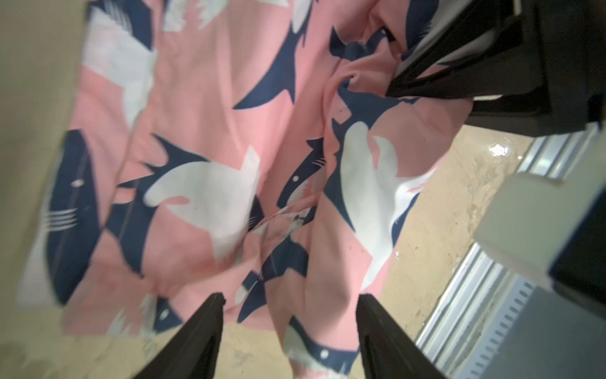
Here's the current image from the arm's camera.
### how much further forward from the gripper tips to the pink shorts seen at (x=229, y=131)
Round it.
2 in

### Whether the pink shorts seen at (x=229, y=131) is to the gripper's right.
no

